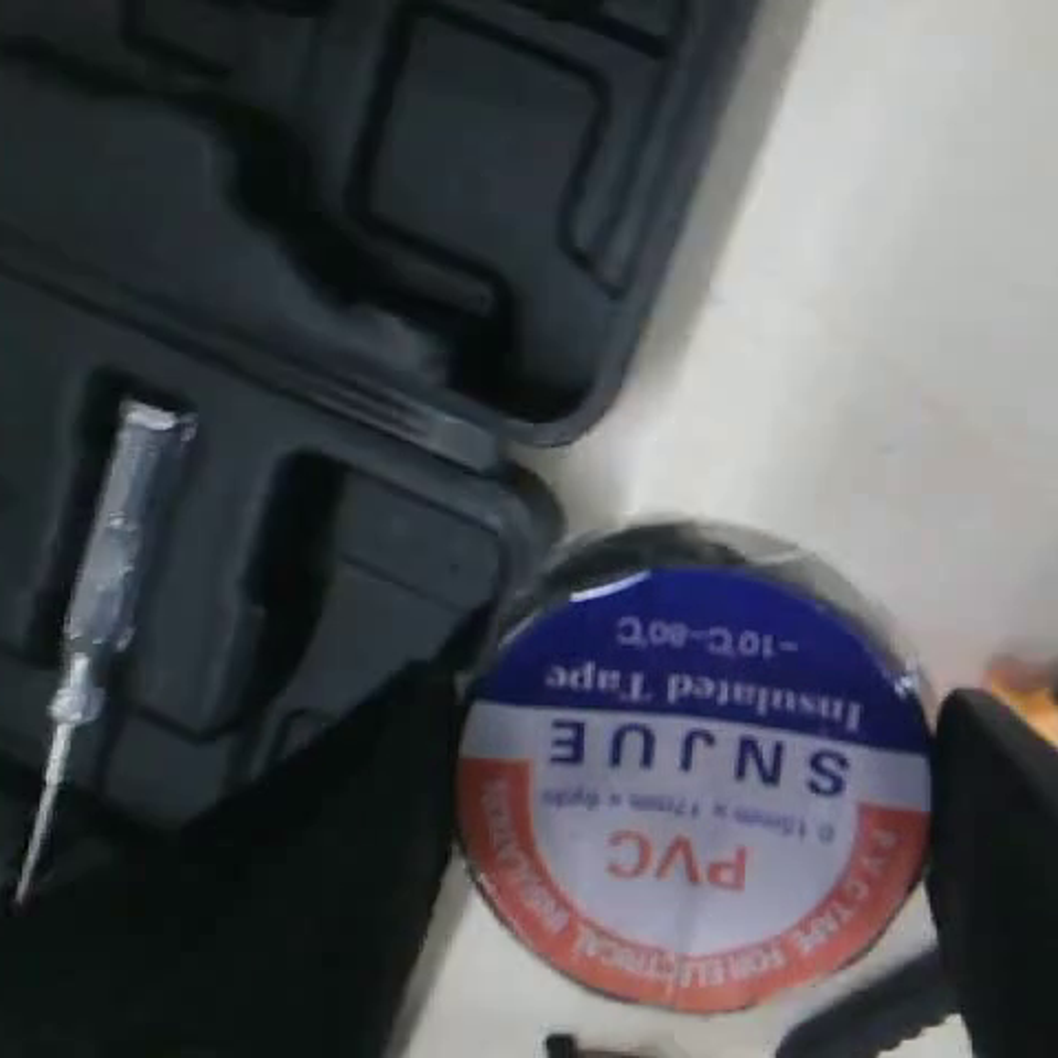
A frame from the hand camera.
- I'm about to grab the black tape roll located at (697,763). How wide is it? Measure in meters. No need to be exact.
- 0.05 m
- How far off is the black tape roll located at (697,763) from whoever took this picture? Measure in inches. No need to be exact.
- 5 in
